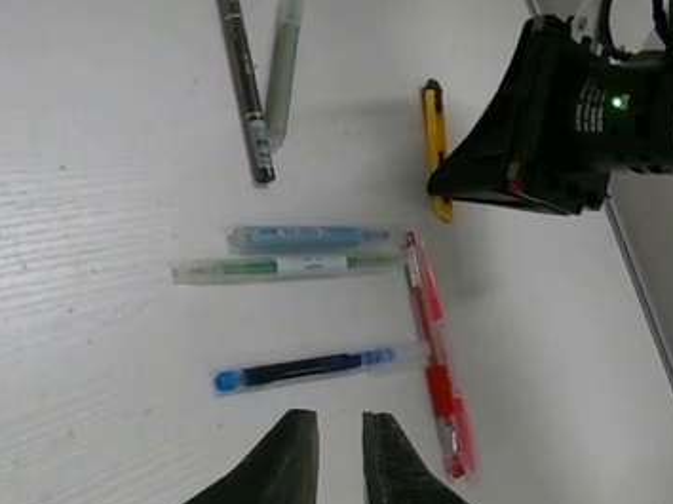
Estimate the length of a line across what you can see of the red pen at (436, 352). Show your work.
Physical size ≈ 14.9 cm
Endpoints: (409, 233), (465, 475)
Size in the image = √((465 − 409)² + (475 − 233)²) = 248 px
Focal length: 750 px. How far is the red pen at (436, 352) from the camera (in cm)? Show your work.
Depth = focal length × physical size ÷ size in the image = 750 × 14.9 ÷ 248 = 45.1 cm
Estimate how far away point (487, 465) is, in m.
0.46
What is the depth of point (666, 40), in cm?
35.2
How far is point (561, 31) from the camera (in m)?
0.39
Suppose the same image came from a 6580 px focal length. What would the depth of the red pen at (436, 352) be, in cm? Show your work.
Depth = focal length × physical size ÷ size in the image = 6580 × 14.9 ÷ 248 = 395.3 cm
